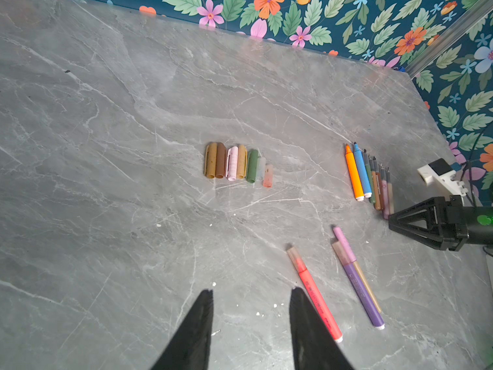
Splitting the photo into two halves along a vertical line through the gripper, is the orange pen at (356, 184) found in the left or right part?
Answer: right
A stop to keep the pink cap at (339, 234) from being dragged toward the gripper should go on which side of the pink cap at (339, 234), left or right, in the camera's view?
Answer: left
